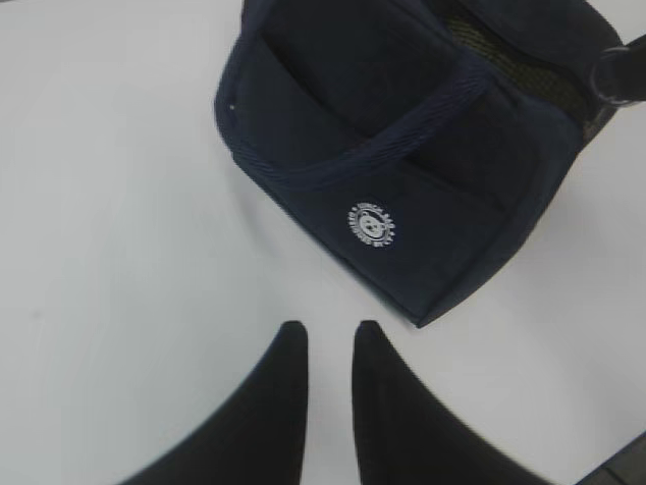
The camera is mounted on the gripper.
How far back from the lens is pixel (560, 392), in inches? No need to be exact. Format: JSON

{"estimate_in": 15}

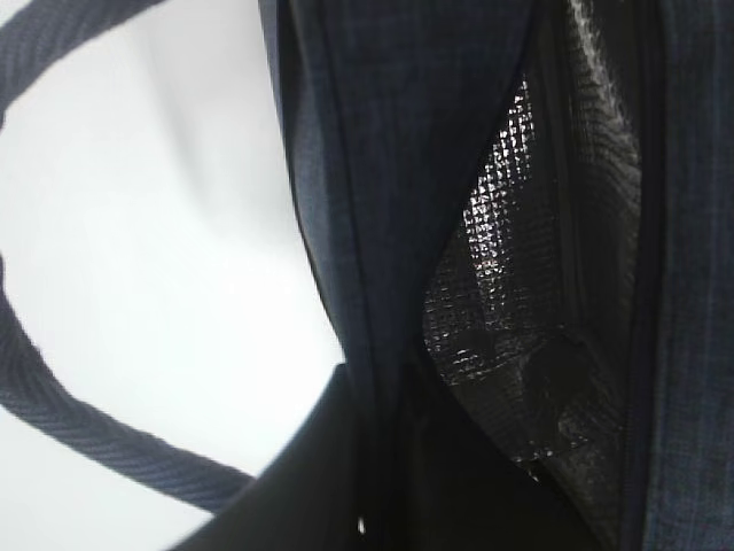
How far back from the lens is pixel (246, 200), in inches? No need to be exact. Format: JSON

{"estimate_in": 12}

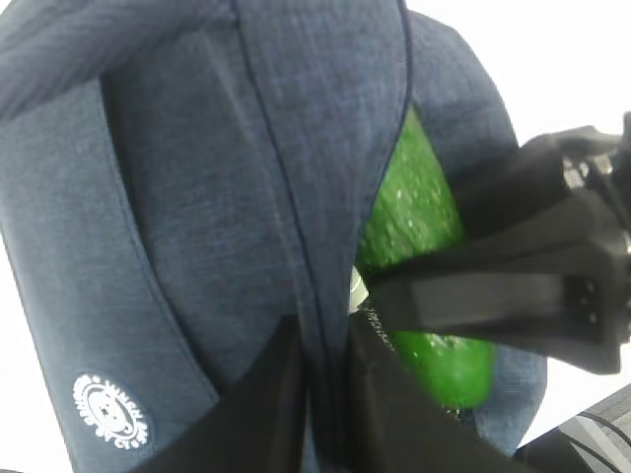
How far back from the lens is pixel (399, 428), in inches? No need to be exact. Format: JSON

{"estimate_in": 3}

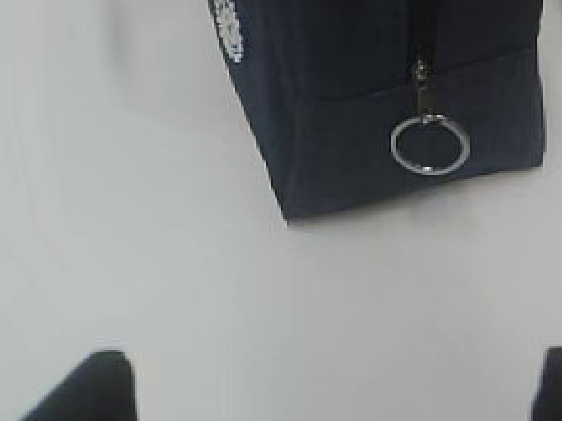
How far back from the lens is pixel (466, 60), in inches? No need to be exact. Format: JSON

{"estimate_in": 14}

